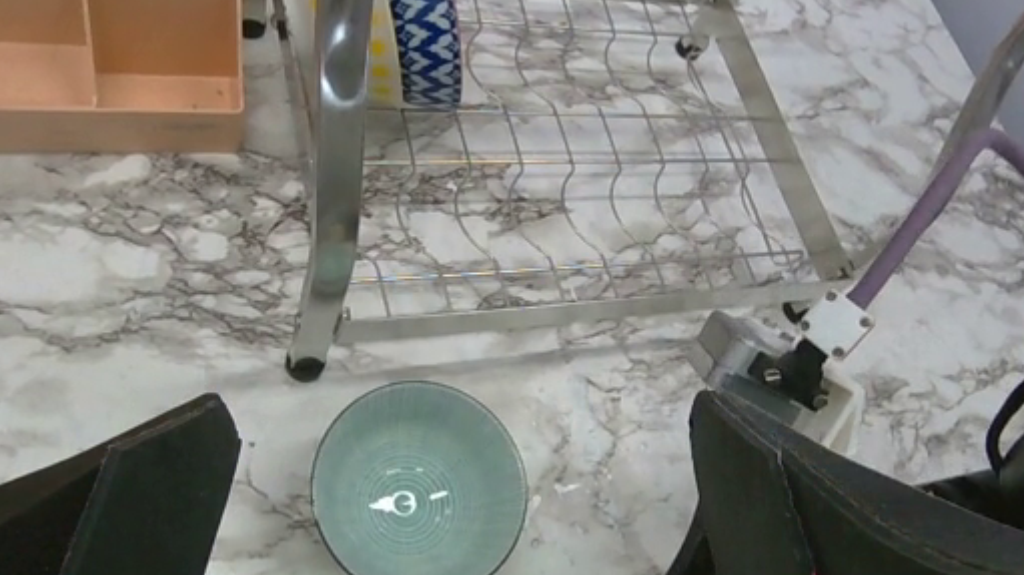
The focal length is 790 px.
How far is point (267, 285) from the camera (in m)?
0.484
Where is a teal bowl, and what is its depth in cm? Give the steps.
Position in the image: (419, 489)
Endpoints: (313, 491), (526, 491)
Apparent span = 526 - 313 = 213 px
True span ~ 11.1 cm
Depth = focal length * true span / apparent span = 790 * 11.1 / 213 = 41.2 cm
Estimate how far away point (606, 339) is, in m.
0.550
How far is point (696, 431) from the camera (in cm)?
14.9
